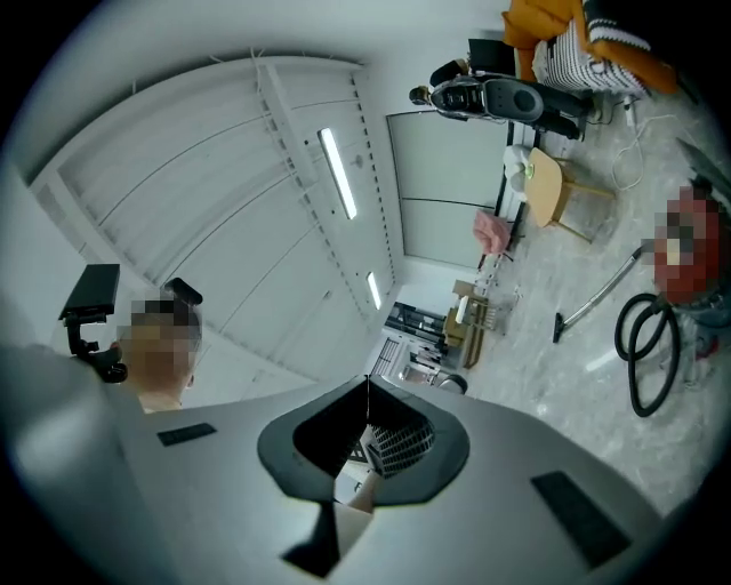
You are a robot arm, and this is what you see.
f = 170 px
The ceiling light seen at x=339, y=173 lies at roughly 6.1 ft from the camera.
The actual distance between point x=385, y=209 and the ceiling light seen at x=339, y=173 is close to 7.4 ft.
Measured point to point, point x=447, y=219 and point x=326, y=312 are 10.8 ft apart.
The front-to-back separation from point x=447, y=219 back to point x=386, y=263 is 4.5 ft.
